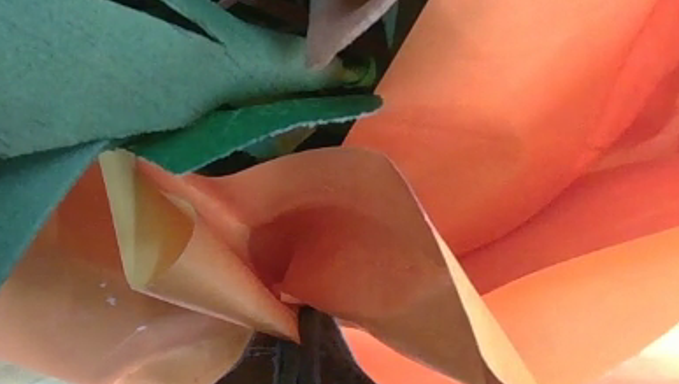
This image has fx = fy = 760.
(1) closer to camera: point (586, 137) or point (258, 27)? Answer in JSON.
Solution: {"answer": "point (258, 27)"}
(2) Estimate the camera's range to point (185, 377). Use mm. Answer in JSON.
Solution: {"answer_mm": 135}
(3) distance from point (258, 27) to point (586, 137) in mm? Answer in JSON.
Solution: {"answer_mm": 88}
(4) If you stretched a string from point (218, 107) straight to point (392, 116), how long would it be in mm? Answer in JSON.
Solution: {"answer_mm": 38}
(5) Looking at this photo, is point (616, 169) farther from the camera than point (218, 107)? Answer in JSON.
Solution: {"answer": true}
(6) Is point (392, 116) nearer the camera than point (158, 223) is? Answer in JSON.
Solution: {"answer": false}
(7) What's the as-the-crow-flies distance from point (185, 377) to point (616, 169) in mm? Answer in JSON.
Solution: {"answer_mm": 105}
